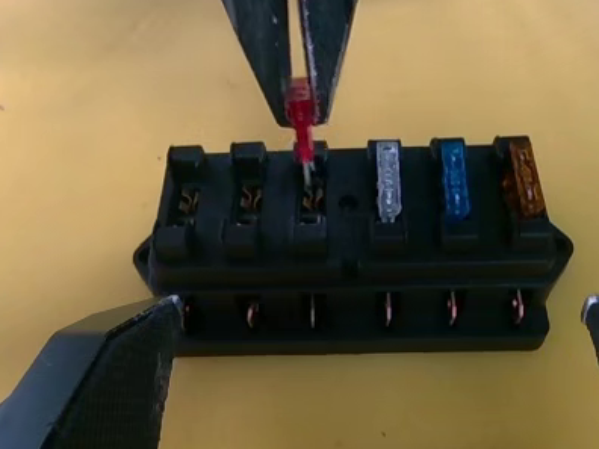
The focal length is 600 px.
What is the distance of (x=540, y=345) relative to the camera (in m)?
0.134

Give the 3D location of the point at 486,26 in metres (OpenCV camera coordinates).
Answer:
(0.068, -0.071, 0.216)

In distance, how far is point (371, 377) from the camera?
0.140 m

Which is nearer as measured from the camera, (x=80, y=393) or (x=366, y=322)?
(x=80, y=393)

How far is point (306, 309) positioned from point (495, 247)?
1.73 inches

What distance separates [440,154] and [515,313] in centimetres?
4.0

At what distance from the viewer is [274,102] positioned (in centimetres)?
11.5

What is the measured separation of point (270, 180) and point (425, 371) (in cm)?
5.8

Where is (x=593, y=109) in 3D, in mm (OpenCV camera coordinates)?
(94, -37, 187)

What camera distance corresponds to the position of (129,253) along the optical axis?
0.165 m

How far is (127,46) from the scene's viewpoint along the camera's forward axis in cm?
22.1

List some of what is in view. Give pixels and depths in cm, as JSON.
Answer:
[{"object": "orange", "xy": [518, 176], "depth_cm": 12.9}, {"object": "red fuse", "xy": [298, 117], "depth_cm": 11.9}]

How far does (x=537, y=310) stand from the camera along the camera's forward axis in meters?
0.132

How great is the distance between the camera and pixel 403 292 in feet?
0.428

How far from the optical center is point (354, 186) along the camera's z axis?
13.7 cm

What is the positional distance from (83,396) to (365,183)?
0.087 meters

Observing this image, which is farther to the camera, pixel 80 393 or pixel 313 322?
pixel 313 322
